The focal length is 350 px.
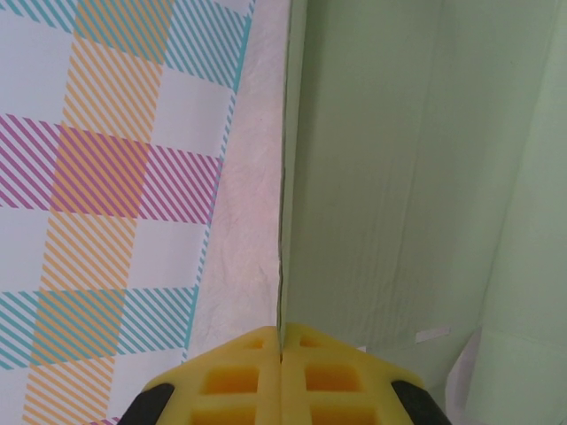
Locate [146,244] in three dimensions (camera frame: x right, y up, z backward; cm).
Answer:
(-15.8, -3.7, -41.7)

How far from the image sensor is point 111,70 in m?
0.356

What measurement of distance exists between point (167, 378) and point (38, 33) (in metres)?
0.379

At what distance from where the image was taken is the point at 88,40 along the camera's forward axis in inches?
13.40

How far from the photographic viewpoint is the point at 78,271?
1.249 ft

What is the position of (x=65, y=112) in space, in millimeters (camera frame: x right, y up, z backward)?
(-212, 100, -342)

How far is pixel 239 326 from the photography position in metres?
0.351

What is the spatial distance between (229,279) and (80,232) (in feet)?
0.558

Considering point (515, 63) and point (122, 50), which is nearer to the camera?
point (515, 63)

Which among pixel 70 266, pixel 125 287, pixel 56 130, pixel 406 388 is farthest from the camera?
pixel 125 287

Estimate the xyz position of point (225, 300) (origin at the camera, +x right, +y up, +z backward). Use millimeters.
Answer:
(-57, -94, -377)

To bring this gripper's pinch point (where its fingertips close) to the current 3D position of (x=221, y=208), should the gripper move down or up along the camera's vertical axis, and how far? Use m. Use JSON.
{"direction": "up", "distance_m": 0.041}

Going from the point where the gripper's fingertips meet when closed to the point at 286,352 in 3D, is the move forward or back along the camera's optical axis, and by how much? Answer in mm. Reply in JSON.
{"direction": "back", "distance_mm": 19}

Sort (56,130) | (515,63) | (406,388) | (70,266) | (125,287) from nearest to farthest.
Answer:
(406,388)
(515,63)
(56,130)
(70,266)
(125,287)

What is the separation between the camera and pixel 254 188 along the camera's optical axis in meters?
0.352

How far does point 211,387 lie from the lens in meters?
0.070

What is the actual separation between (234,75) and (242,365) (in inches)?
16.36

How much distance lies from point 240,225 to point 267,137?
0.095 meters

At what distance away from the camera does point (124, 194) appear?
0.390 metres

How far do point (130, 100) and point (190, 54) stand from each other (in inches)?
3.46

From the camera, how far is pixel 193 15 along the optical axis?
15.31 inches

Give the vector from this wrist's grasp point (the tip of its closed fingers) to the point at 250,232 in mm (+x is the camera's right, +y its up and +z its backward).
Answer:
(-29, 16, -260)

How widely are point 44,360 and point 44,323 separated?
45mm

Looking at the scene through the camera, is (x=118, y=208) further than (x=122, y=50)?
Yes

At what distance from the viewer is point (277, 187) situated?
0.322 metres

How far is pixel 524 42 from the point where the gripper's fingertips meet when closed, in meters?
0.132

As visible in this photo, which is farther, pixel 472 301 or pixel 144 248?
pixel 144 248
